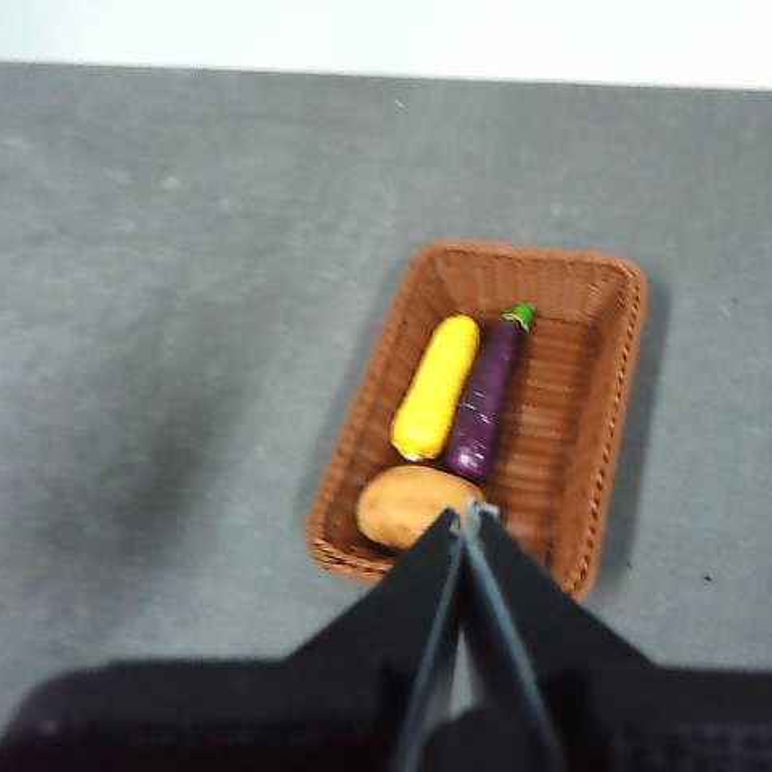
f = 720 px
(1) In terms of the image's left and right, which way does the tan potato go to reach the basket @ (589, 388)?
[A] left [B] right
Solution: B
(2) The yellow corn cob: which way does the basket @ (589, 388) have to move to get there, right or left?
[A] right [B] left
Solution: B
(3) Does the yellow corn cob exceed the width that fits between gripper fingers opened to 4 in?
[A] No [B] Yes
Solution: A
(4) the move from the yellow corn cob @ (436, 388) to the purple eggplant @ (488, 401) in camera left/right, up/down, forward/back?
[A] 1.5 in to the right, then 0.4 in down, then 0.3 in back [B] 1.5 in to the left, then 0.4 in down, then 0.3 in back
Solution: A
(5) Ignoring left and right, is the tan potato up or down from the basket @ (589, 388) in the picture?
[A] up [B] down
Solution: B
